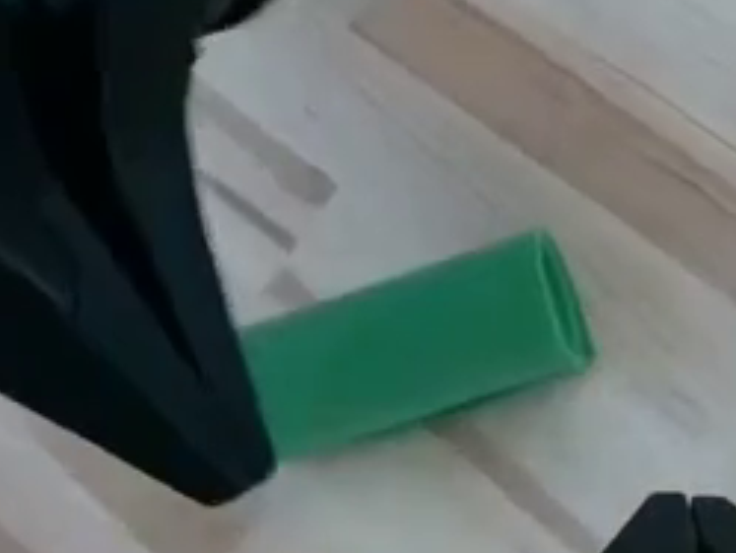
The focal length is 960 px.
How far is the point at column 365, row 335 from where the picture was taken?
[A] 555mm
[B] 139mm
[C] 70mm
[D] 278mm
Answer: D
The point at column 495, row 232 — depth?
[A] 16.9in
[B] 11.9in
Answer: B
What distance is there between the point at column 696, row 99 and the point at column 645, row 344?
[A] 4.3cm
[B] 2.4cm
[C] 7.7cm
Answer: C
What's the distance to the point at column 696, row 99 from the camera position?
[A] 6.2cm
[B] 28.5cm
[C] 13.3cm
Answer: B
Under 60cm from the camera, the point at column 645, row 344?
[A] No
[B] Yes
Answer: B
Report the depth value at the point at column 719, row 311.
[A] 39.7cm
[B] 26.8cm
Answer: B
